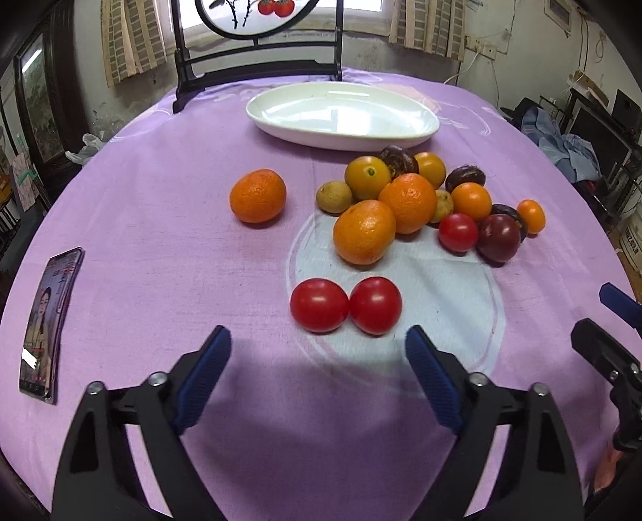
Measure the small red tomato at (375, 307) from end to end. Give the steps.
Physical size ≈ 3.1 cm
Edge pixels: (375, 276), (375, 335)
Apparent size = 335 - 276 = 59 px
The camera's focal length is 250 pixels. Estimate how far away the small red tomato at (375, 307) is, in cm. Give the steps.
Depth = focal length * physical size / apparent size = 250 * 3.1 / 59 = 13.1 cm
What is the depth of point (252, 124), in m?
0.29
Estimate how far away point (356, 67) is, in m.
0.85
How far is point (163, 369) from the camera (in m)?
0.12
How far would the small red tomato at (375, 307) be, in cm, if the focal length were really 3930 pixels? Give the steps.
Depth = focal length * physical size / apparent size = 3930 * 3.1 / 59 = 206.5 cm
